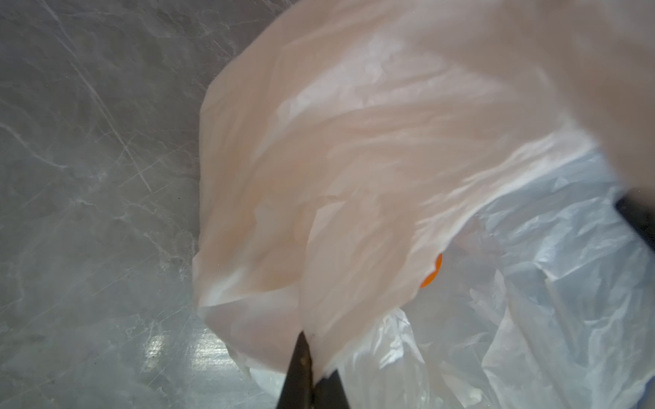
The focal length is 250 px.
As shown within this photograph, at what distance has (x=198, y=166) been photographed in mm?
237

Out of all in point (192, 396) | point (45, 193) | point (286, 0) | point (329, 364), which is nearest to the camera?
point (329, 364)

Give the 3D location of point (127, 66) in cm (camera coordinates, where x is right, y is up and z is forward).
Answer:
(-18.3, 11.8, 21.6)

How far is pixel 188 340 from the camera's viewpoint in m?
0.231

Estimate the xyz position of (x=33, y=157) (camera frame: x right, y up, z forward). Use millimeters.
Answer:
(-244, 37, 192)

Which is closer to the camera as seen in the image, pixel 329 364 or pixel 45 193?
pixel 329 364

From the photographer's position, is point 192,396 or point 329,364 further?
point 192,396

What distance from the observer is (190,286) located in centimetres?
23.3

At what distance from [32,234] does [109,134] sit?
0.319ft

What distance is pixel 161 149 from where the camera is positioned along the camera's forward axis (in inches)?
8.87

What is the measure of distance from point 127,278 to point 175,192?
82 mm

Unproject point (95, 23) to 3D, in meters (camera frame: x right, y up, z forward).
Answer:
(-0.205, 0.150, 0.208)

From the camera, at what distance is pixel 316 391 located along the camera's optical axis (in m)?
0.068

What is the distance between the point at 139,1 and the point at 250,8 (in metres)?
0.101

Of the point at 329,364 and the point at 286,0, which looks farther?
the point at 286,0

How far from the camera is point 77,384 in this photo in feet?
0.658

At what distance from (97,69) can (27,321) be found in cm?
20.6

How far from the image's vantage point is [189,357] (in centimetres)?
23.1

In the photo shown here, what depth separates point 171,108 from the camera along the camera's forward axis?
228 mm

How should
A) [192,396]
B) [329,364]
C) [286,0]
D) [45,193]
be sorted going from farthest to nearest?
1. [286,0]
2. [192,396]
3. [45,193]
4. [329,364]

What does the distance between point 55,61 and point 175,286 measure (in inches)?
8.18

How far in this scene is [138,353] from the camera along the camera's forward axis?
0.711 ft

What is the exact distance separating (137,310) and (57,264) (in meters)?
0.072
